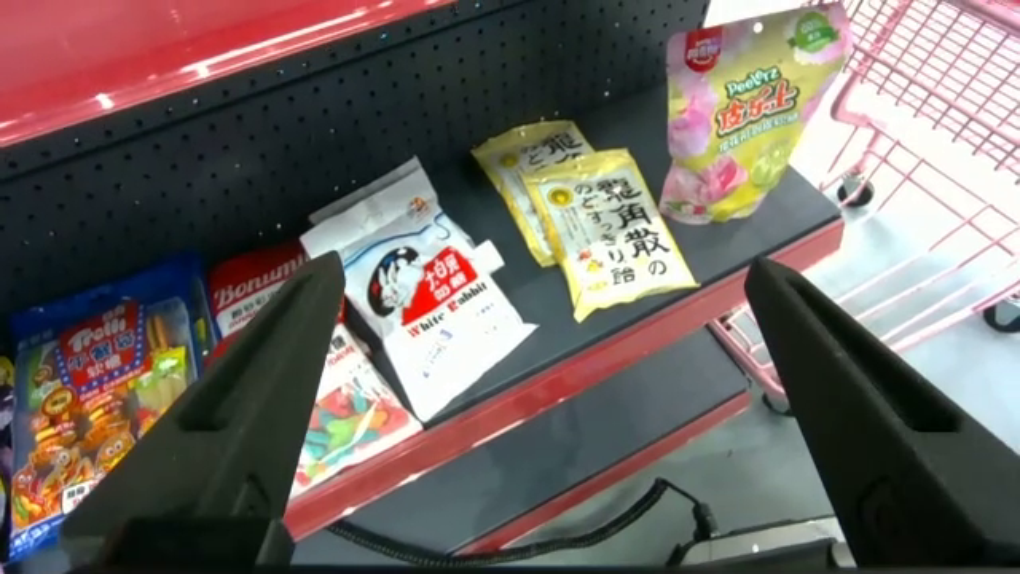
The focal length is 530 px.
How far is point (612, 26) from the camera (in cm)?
59.5
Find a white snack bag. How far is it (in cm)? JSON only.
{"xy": [431, 302], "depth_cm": 49.4}
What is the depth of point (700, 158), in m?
0.506
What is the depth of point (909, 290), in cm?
104.6
